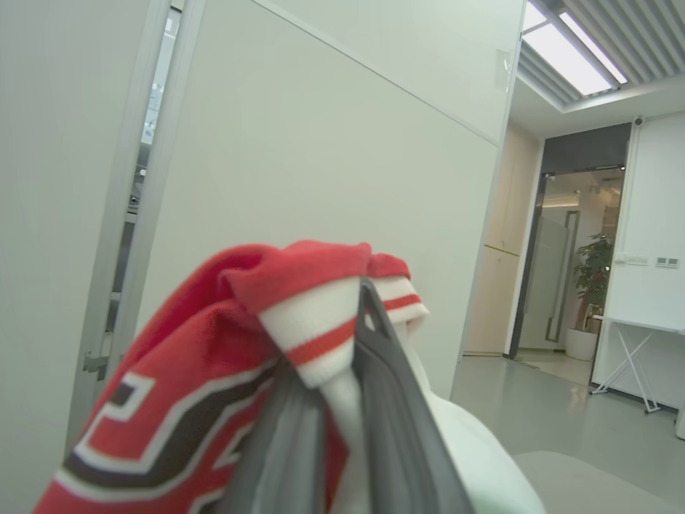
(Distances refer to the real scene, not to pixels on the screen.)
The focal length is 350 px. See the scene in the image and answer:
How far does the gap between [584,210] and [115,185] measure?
15.364 ft

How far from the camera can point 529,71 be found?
10.448ft

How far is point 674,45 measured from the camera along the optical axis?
255.5cm

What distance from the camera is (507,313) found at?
408.9 centimetres

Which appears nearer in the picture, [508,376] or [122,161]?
[122,161]

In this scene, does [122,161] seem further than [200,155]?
No

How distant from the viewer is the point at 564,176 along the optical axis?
4.075 m

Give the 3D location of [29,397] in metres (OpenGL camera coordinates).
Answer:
(-0.532, -0.239, -0.559)

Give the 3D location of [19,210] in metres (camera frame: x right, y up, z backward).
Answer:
(-0.523, 0.076, -0.534)

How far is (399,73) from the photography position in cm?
93.4

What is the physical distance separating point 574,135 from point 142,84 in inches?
180.19

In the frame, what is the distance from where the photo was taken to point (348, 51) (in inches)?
33.06

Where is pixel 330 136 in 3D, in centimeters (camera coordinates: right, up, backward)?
(-3.1, 28.6, -83.1)

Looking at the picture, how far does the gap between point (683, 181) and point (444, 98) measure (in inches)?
124.67

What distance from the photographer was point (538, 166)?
13.735 feet

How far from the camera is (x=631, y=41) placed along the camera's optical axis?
8.665ft

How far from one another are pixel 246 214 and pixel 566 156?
4384 mm

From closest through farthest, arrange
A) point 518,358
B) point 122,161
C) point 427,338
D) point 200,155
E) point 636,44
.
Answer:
point 122,161, point 200,155, point 427,338, point 636,44, point 518,358

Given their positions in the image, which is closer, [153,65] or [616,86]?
[153,65]

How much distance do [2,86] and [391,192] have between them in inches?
31.53

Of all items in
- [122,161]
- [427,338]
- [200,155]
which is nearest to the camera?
[122,161]

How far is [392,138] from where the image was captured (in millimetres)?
936

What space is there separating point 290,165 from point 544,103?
12.230 ft
